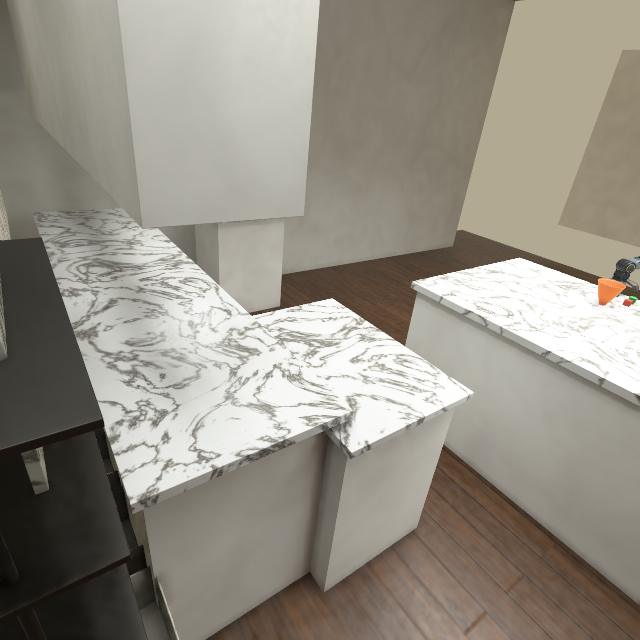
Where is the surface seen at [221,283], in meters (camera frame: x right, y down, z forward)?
(-0.822, -0.304, 3.403)

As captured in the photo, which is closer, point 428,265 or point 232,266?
point 232,266

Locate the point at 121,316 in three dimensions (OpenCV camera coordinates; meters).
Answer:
(-0.809, -0.014, 1.663)

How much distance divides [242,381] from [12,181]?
8.832ft

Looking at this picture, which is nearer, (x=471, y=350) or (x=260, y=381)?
(x=260, y=381)

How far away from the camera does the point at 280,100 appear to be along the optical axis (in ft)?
2.634

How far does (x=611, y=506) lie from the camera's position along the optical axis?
1.731m

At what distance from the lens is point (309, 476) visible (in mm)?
1396

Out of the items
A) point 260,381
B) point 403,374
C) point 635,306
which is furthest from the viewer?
point 635,306

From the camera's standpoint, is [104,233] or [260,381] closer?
[260,381]

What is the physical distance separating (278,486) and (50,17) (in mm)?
1517

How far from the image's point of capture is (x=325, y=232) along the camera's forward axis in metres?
4.675

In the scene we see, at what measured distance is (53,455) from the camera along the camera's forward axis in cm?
93.7

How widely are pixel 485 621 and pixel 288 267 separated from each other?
142.25 inches

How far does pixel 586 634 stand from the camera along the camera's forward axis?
63.10 inches

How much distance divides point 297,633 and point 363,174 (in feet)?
13.900

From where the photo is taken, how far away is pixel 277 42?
29.63 inches

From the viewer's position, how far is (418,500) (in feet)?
5.922

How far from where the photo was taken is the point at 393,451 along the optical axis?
57.39 inches

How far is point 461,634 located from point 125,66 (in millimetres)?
2032

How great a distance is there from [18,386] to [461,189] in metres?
5.993

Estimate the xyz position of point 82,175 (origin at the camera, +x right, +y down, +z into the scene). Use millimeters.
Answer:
(-1797, -1093, 3086)

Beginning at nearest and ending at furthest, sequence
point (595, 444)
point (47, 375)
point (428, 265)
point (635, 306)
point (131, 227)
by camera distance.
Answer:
1. point (47, 375)
2. point (595, 444)
3. point (635, 306)
4. point (131, 227)
5. point (428, 265)
